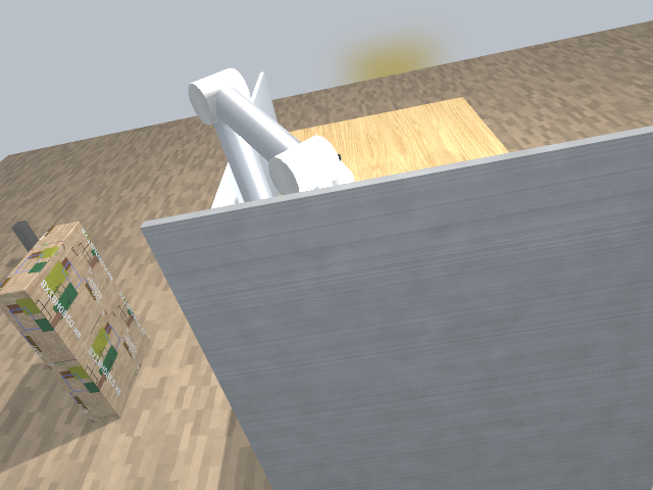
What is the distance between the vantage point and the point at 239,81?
1.034m

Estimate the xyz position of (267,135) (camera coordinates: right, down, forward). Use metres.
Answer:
(-0.115, -0.215, 0.915)

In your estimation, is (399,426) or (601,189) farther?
(399,426)

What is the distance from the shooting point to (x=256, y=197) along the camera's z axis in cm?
114.2

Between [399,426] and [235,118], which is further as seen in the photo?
[399,426]

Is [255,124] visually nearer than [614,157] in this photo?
No

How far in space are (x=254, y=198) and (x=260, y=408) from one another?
0.493 m

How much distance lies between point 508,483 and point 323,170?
3.307ft

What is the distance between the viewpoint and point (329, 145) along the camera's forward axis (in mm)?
878

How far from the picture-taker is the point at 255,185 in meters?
1.130

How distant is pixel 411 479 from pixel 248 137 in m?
0.971

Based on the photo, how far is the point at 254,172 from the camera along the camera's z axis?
43.97 inches

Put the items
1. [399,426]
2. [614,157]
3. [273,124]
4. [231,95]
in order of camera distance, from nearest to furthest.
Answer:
[614,157], [273,124], [231,95], [399,426]

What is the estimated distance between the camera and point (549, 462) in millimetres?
1211

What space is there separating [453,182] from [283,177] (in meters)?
0.312

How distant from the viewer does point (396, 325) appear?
91.9cm

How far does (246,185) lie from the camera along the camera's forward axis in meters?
1.127

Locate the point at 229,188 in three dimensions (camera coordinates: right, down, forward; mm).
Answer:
(-304, -177, 1457)

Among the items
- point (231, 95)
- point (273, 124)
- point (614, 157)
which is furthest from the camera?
point (231, 95)

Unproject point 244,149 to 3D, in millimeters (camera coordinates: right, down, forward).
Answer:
(-191, -222, 1087)

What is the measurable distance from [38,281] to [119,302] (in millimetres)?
547

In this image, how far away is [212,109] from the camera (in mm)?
1009

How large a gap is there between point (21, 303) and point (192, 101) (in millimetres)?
1187
